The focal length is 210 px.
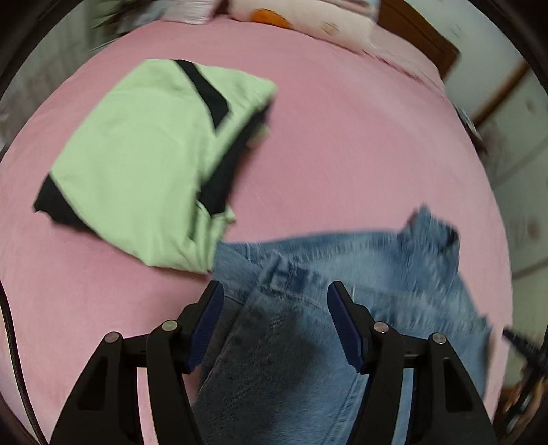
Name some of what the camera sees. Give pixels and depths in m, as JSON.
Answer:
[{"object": "green-and-black garment", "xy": [144, 161], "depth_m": 0.170}, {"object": "jeans", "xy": [308, 308], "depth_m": 0.188}]

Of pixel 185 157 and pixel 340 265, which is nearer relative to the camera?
pixel 185 157

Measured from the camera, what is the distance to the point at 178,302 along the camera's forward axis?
0.169 metres

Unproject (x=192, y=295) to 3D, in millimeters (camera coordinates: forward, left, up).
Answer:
(176, 73, -59)

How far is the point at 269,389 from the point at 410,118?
75.2cm

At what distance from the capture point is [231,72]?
0.787ft

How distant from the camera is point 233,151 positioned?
0.637 feet

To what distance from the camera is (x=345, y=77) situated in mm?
494

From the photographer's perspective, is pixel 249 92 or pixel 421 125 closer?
pixel 249 92

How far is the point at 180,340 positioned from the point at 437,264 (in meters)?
0.355

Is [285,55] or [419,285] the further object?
[285,55]

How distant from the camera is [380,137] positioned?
39.3 centimetres

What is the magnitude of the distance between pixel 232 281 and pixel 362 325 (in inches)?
4.97

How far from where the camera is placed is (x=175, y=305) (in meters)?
0.167

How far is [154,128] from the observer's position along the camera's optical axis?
18.9 centimetres

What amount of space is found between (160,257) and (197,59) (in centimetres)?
52.0

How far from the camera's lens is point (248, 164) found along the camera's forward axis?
0.258 metres

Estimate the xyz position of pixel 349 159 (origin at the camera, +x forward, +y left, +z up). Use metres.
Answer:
(0.321, -0.126, 0.119)
